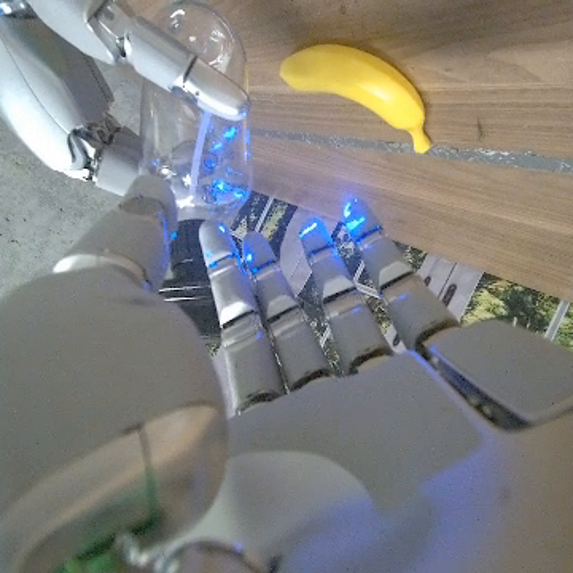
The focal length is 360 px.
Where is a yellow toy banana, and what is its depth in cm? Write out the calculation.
Pixel: (330, 69)
Opposite edges: (296, 53), (423, 118)
Span in pixels = sqrt((423 - 296)^2 + (118 - 53)^2) = 143 px
Actual span ≈ 13.1 cm
Depth = focal length * actual span / span in pixels = 360 * 13.1 / 143 = 33.0 cm
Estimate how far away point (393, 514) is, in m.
0.051
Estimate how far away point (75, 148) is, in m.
0.198
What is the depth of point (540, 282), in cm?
47.4
